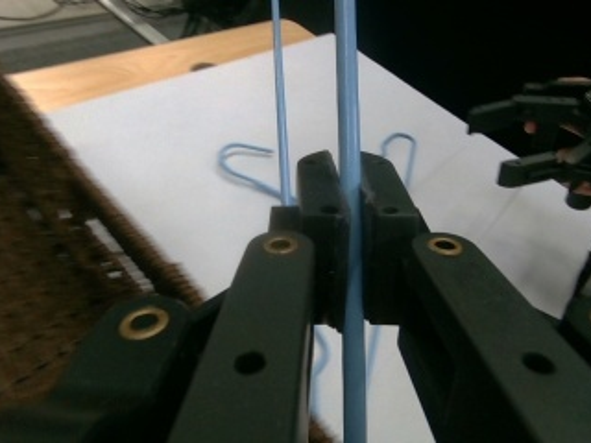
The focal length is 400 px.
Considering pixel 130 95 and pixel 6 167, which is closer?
pixel 6 167

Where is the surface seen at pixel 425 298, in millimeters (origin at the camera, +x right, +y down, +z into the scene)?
(24, 14, 73)

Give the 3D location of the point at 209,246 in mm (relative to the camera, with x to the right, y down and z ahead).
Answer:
(-73, 21, 345)

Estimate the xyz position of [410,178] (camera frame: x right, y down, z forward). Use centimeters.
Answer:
(13.9, -5.2, 47.7)

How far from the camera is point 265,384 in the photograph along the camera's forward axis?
52 millimetres

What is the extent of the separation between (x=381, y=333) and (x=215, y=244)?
0.522 feet

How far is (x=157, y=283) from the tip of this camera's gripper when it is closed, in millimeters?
131

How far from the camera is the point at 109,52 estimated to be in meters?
1.622

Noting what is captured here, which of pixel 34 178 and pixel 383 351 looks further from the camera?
pixel 383 351

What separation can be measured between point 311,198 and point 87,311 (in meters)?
0.247

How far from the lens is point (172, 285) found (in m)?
0.195

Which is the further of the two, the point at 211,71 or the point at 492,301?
the point at 211,71

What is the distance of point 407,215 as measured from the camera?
8.6cm

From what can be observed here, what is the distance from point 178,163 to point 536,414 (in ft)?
1.276

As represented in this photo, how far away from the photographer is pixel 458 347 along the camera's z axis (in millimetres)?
61

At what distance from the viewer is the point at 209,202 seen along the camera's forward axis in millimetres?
377

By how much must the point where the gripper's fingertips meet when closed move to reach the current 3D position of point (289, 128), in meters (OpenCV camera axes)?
(-0.017, -0.107, 0.372)

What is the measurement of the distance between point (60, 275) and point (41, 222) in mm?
51

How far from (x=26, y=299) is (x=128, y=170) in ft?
0.473

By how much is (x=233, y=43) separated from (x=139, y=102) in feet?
0.791

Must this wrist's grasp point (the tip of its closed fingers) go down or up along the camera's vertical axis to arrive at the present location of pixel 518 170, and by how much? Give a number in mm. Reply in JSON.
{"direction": "up", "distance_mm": 33}

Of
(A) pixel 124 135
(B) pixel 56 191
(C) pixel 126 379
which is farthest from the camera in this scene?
(A) pixel 124 135

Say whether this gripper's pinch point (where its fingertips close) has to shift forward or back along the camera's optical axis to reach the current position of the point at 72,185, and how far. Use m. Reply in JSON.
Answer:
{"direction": "forward", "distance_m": 0.123}

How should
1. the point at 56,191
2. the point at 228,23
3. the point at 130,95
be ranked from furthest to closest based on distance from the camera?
the point at 228,23
the point at 130,95
the point at 56,191

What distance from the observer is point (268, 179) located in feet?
1.362

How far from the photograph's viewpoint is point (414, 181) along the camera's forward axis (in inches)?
18.67

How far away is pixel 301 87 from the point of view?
1.786 ft
